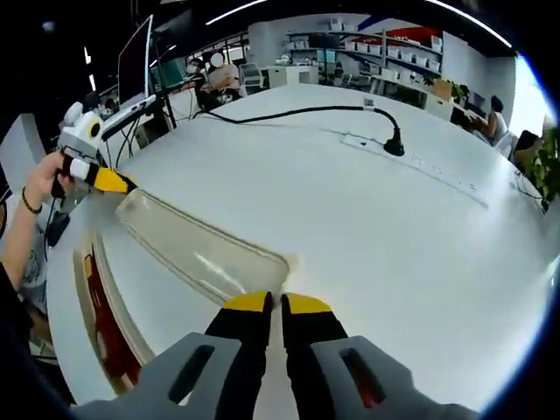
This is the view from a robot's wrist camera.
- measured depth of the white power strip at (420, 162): 23 cm.
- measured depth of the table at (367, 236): 15 cm.
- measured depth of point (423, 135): 31 cm.
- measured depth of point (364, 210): 17 cm.
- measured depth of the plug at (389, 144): 24 cm.
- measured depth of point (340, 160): 24 cm.
